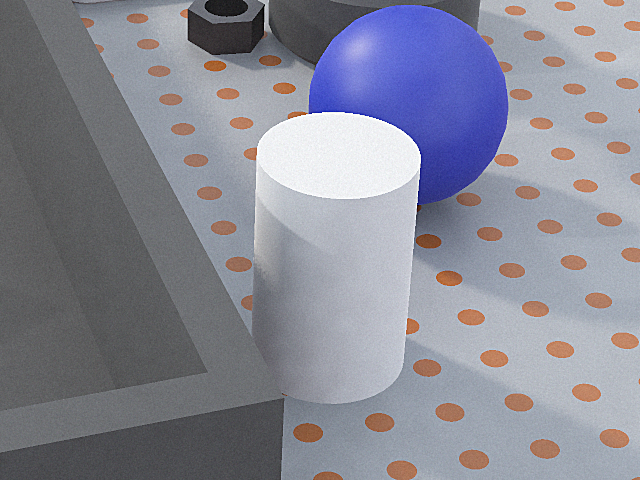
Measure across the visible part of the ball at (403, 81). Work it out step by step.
Actual span ≈ 6.3 cm
Opposite edges: (342, 31), (493, 156)
Apparent span = √((493 - 342)² + (156 - 31)²) = 196 px
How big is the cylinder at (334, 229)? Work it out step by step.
Actual span ≈ 8.4 cm
Opposite edges: (324, 403), (341, 113)
Apparent span = √((341 - 324)² + (403 - 113)²) = 290 px
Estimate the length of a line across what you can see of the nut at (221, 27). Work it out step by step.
Actual span ≈ 2.8 cm
Opposite edges: (188, 27), (263, 27)
Apparent span = 263 - 188 = 75 px
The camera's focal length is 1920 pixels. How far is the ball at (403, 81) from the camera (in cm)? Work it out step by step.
Distance = focal length × actual span / apparent span = 1920 × 6.3 / 196 = 61.7 cm
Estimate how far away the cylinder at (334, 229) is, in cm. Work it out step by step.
Distance = focal length × actual span / apparent span = 1920 × 8.4 / 290 = 55.6 cm
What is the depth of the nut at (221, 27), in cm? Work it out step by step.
Distance = focal length × actual span / apparent span = 1920 × 2.8 / 75 = 71.7 cm
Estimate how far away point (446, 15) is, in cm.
62.0
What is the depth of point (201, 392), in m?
0.437
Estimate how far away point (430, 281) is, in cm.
60.7
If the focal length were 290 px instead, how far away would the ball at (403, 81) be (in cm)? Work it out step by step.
Distance = focal length × actual span / apparent span = 290 × 6.3 / 196 = 9.3 cm
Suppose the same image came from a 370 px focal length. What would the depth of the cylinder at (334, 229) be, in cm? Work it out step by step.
Distance = focal length × actual span / apparent span = 370 × 8.4 / 290 = 10.7 cm
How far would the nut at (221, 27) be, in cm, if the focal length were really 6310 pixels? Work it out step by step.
Distance = focal length × actual span / apparent span = 6310 × 2.8 / 75 = 235.6 cm
